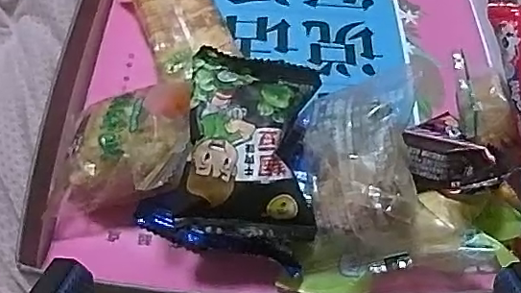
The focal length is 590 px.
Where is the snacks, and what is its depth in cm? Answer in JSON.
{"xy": [313, 154], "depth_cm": 21.1}
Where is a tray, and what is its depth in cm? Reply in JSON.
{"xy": [82, 67], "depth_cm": 26.4}
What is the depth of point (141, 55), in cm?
28.5
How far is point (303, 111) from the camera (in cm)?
21.8
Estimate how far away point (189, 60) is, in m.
0.26
